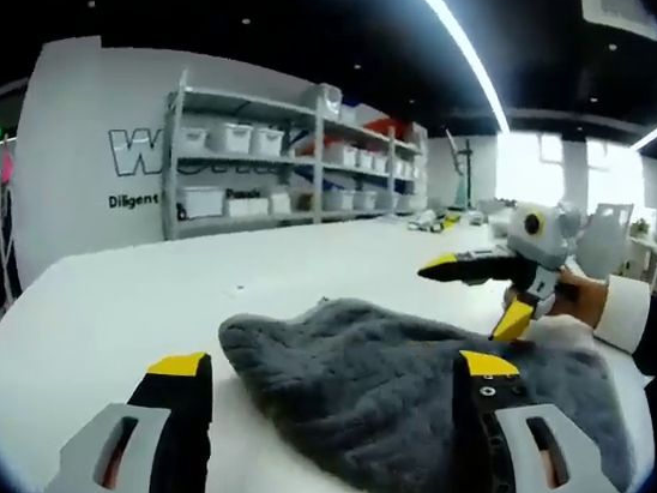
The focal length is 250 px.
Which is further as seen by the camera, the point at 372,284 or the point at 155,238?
the point at 155,238

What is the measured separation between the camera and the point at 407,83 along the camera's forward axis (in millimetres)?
3201

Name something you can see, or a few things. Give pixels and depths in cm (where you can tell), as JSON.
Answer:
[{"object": "grey towel", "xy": [397, 377], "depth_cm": 16.3}, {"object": "white table", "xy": [98, 305]}]

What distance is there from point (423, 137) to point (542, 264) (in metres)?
5.45

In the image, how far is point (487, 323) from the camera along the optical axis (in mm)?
284

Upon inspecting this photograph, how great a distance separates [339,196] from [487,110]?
11.645 ft

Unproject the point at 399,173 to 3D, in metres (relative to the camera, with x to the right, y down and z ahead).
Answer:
(1.185, -1.214, 3.998)

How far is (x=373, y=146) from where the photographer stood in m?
3.96

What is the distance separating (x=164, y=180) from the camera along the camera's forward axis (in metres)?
2.10

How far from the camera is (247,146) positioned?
2.06m

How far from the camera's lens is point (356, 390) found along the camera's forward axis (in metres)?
0.15

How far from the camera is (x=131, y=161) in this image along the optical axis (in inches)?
71.33

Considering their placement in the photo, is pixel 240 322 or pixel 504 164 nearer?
pixel 240 322

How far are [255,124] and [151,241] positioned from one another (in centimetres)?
175.9

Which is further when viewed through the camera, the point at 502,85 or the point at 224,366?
the point at 502,85

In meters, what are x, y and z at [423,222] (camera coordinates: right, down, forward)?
(0.458, -0.115, 1.162)

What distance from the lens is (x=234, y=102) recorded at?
2015 mm

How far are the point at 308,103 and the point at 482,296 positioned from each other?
3.04m
